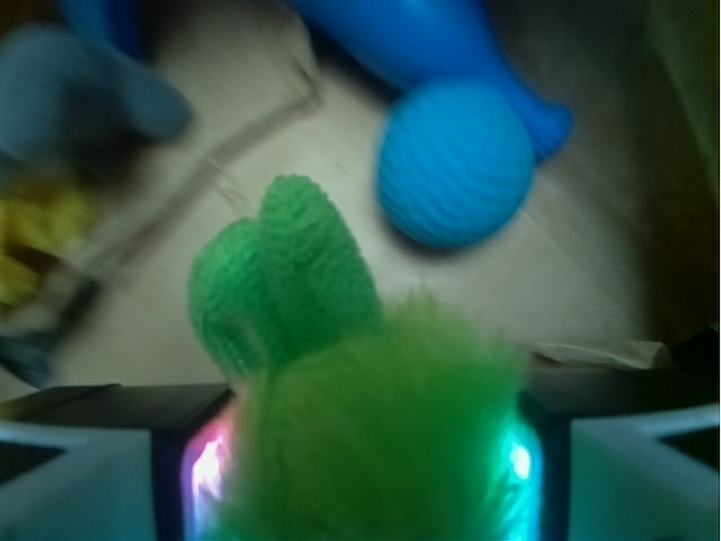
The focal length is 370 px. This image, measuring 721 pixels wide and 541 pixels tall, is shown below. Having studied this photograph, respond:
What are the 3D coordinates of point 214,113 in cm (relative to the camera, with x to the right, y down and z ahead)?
(-4.2, -5.2, 11.8)

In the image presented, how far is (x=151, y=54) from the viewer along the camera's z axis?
0.12 meters

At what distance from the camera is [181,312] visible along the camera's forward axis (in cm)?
12.1

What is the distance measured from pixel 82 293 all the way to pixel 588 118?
0.536ft

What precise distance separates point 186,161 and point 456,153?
0.09 m

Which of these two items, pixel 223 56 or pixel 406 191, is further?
pixel 223 56

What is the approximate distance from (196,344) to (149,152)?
6.5 centimetres

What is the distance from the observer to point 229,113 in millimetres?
117

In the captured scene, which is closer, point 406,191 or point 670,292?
point 406,191

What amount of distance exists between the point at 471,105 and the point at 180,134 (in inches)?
3.40

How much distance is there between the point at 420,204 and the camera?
8.9 cm

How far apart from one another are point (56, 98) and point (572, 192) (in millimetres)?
142

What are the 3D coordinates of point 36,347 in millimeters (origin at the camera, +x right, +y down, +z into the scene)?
(-106, 25, 120)

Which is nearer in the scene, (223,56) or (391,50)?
(391,50)

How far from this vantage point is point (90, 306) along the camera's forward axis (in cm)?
12.1

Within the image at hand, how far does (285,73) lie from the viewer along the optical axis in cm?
11.6

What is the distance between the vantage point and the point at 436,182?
8.5 cm

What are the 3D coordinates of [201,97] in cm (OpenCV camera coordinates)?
(-4.6, -5.8, 11.8)

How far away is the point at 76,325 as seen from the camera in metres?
0.12

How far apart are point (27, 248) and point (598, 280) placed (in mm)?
169

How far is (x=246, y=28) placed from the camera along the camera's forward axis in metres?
0.12
